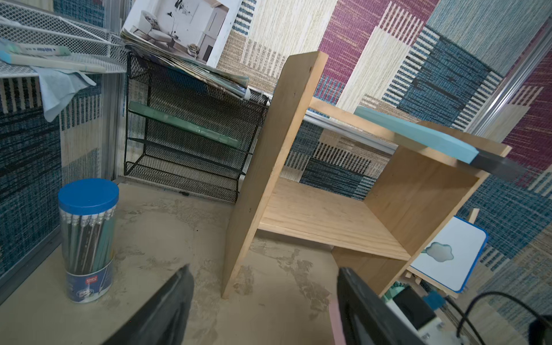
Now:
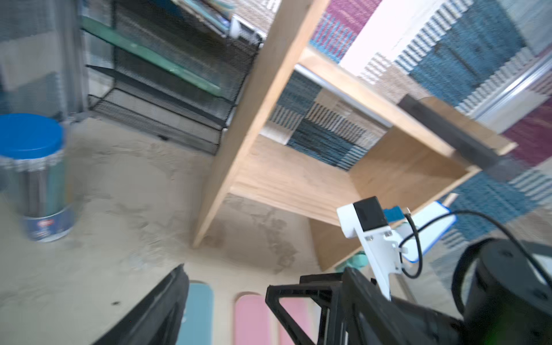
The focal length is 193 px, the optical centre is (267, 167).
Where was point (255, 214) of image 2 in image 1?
[279, 257]
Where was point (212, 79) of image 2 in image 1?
[228, 135]
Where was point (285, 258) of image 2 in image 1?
[318, 301]
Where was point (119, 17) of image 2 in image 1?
[152, 99]
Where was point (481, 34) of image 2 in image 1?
[449, 67]
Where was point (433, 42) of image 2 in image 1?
[411, 79]
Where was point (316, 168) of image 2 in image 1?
[333, 200]
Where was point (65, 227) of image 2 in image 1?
[105, 285]
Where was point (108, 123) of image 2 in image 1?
[137, 186]
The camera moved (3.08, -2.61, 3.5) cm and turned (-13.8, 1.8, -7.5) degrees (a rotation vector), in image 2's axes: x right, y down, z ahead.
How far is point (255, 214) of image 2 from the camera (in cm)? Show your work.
Same point in image 1: (279, 257)
Lens distortion: small, but non-square pixels can throw off triangulation
Depth ≈ 59.6 cm
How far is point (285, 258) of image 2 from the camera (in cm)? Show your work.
Same point in image 1: (318, 301)
Lens distortion: small, but non-square pixels can throw off triangulation
Depth ≈ 54.1 cm
